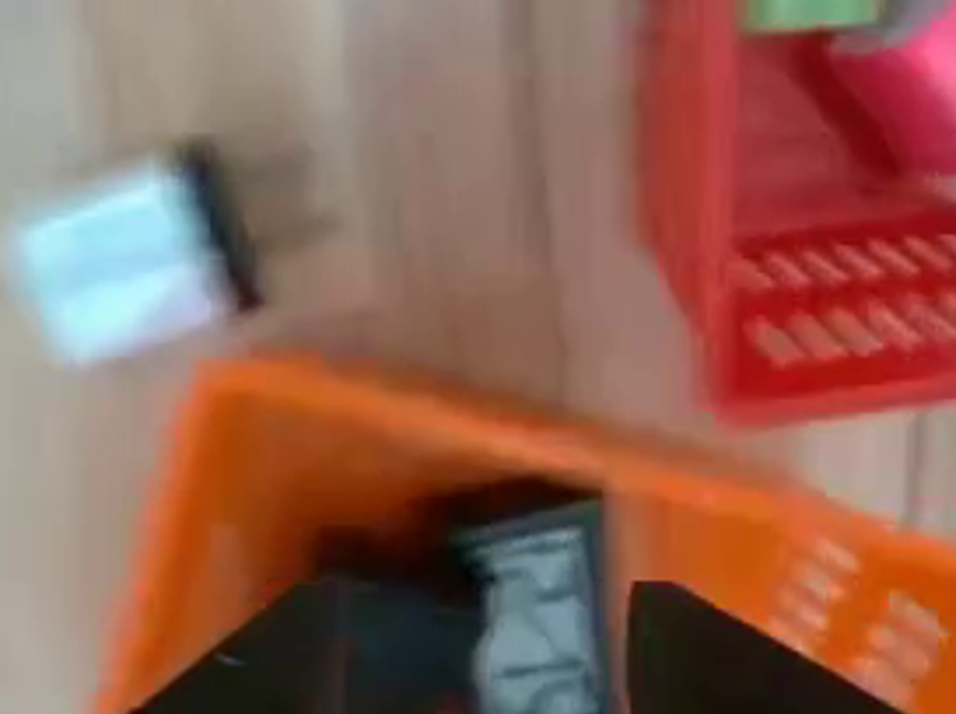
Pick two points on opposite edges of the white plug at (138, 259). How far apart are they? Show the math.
Real size ~ 2.8 cm
Edges: (106, 176), (169, 339)
Size in the image = sqrt((169 - 106)**2 + (339 - 176)**2) = 175 px
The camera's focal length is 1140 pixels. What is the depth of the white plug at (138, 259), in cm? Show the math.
Depth = focal length * real size / size in the image = 1140 * 2.8 / 175 = 18.2 cm
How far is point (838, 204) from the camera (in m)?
0.220
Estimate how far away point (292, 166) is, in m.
0.206
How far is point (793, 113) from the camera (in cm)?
21.2
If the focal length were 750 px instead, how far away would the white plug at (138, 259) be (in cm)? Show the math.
Depth = focal length * real size / size in the image = 750 * 2.8 / 175 = 12.0 cm
